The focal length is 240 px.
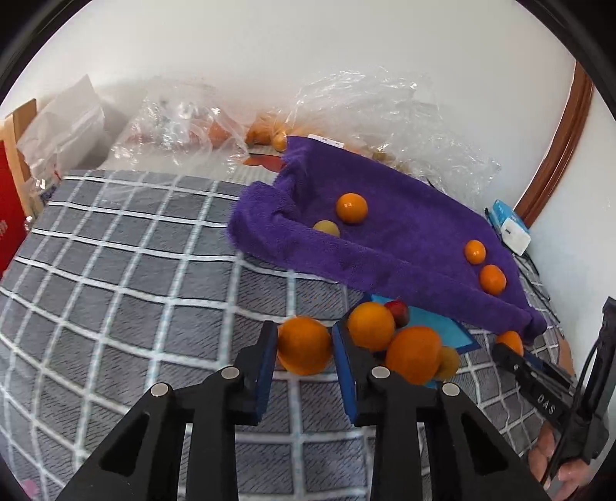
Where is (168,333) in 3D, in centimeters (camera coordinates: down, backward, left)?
(4.0, -12.5, 8.3)

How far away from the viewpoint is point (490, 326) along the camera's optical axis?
0.20m

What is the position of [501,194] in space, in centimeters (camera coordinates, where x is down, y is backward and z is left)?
(-20.2, -46.0, -54.3)

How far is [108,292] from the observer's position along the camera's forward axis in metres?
0.13

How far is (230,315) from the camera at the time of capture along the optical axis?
5.64 inches

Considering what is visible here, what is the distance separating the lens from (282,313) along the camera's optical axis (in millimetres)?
158

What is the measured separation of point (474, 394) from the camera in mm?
145

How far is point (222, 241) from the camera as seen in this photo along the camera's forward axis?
0.18 m

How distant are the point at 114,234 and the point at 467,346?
340 millimetres

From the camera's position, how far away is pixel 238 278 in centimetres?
16.2

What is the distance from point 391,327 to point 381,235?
4.89 inches

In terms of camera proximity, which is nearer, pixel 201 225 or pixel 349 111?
pixel 201 225

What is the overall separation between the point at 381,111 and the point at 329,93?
9.5 centimetres

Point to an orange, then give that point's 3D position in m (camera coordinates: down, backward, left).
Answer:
[305, 345], at (0.037, -0.110, 0.000)

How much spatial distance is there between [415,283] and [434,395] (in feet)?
0.41

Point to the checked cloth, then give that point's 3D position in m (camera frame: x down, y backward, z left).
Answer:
[114,277], at (0.007, -0.134, 0.140)

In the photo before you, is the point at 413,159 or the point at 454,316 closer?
the point at 454,316

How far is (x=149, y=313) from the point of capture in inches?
5.06

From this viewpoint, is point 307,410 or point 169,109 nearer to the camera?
point 307,410
